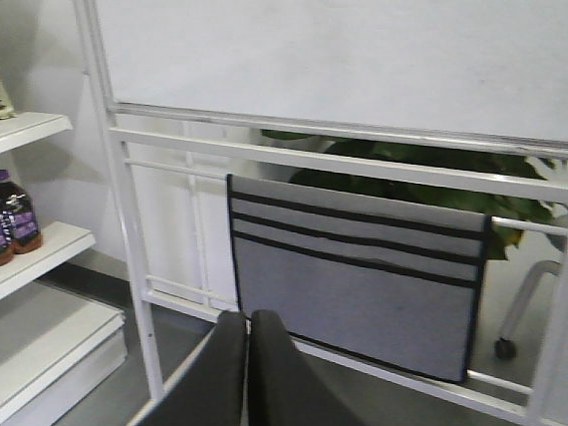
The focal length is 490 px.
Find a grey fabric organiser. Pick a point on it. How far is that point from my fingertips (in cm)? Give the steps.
Where the fingertips would meet: pixel (250, 346), depth ≈ 12.0 cm
Grey fabric organiser: pixel (367, 276), depth ≈ 77.3 cm
Ahead = object depth − fingertip depth = 77.3 − 12.0 = 65.3 cm
Right of the fingertips ≈ 18.4 cm
Down from the fingertips ≈ 5.4 cm
Total distance = √(ahead² + right² + down²) = √(65.3² + 18.4² + 5.4²) = 68.1 cm
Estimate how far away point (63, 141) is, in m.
1.31
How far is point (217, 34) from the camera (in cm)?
72.4
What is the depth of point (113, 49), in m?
0.82
